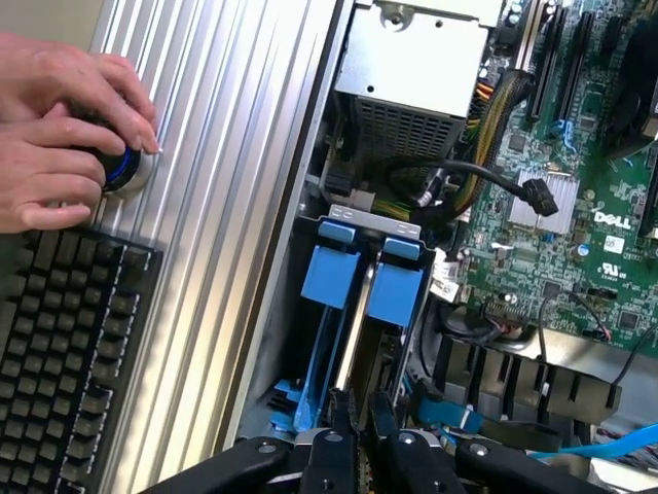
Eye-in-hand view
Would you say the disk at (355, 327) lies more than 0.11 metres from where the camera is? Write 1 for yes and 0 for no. 1
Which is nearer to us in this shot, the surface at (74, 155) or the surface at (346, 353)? surface at (346, 353)
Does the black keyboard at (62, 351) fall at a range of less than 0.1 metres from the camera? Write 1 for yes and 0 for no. 0
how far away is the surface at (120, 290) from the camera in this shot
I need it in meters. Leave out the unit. 0.352
